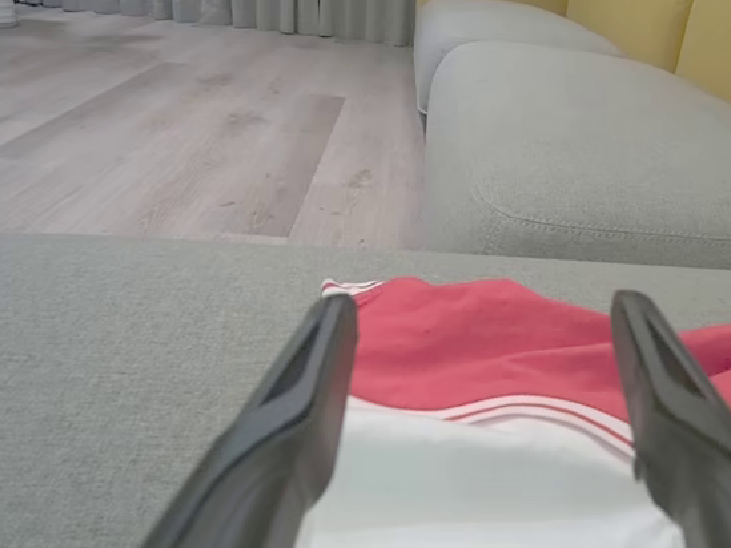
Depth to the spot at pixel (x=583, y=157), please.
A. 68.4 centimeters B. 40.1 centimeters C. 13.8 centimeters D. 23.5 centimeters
A. 68.4 centimeters
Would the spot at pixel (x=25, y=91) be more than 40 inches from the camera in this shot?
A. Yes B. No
A. Yes
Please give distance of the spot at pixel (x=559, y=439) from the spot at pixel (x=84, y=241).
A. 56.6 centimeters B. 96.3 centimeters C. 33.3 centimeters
C. 33.3 centimeters
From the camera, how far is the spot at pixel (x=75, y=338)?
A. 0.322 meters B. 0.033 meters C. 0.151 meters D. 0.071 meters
A. 0.322 meters
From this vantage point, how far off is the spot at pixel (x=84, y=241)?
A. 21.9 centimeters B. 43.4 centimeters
B. 43.4 centimeters
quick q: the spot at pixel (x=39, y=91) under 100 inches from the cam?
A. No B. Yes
B. Yes
